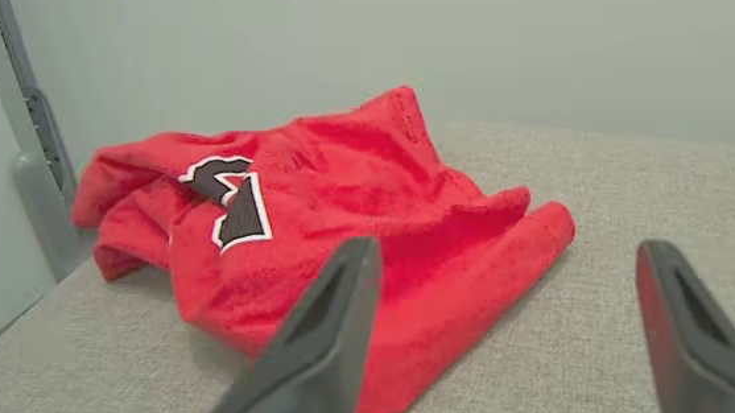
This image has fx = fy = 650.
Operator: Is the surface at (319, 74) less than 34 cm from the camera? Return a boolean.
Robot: False
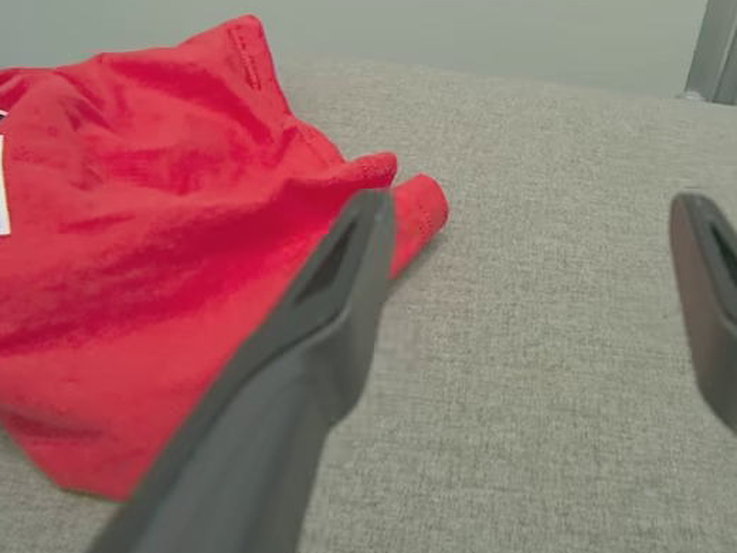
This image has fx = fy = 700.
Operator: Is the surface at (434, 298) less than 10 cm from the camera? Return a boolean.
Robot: False
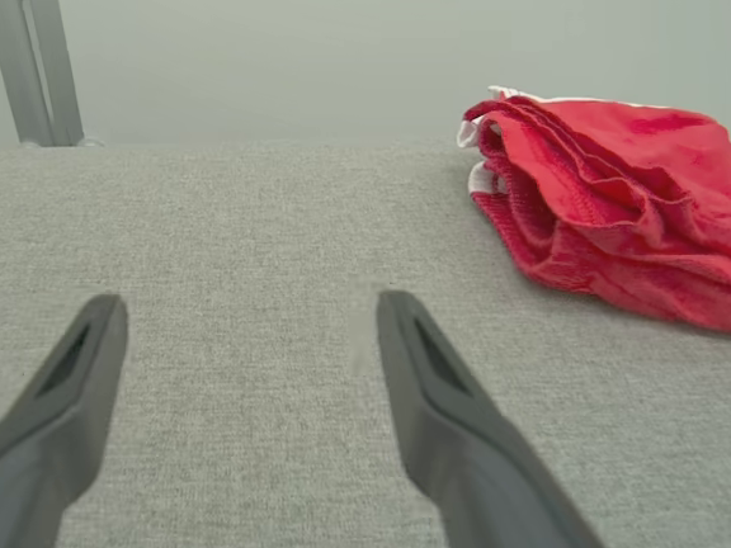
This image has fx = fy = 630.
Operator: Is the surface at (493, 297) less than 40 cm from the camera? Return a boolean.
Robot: True
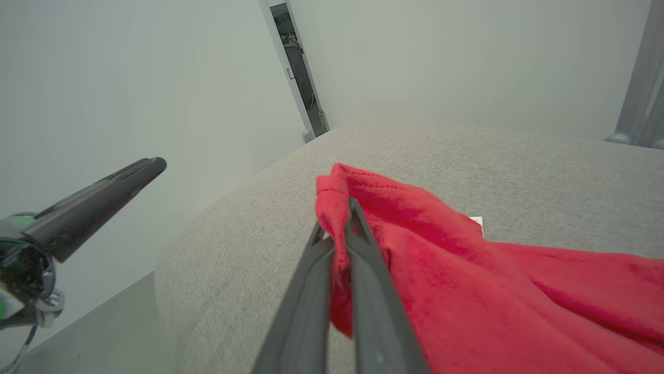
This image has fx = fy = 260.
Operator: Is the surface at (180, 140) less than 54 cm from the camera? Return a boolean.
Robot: False
